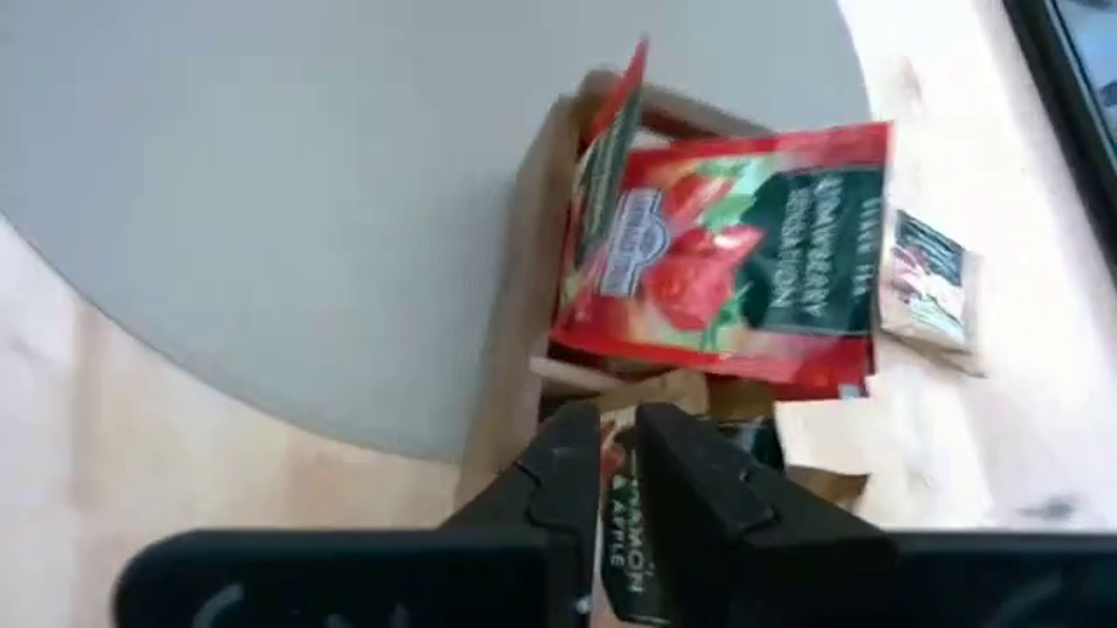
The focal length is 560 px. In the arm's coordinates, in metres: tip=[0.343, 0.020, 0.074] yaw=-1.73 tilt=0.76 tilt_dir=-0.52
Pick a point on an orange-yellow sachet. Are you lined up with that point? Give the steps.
Orange-yellow sachet: pixel (623, 525)
Spot straight below the gripper: (516, 452)
Error right in the picture ≈ 0.005 m
Error up in the picture ≈ -0.021 m
Picture right, in the arm's axes = (cos(yaw), sin(yaw)) = (cos(-1.73), sin(-1.73)) = (-0.159, -0.987)
Picture up, in the arm's axes = (-sin(yaw), cos(yaw)) = (0.987, -0.159)
Move = error right × picture right + error up × picture up = 0.005 × (-0.159, -0.987) + (-0.021) × (0.987, -0.159) = (-0.022, -0.002) m
New position = tip + move = (0.343, 0.020) + (-0.022, -0.002) = (0.321, 0.018) m
Distance to move = √((-0.022)² + (-0.002)²) = 0.022 m
Lined up (within 0.02 m)? 0.022 ≥ 0.02, so no
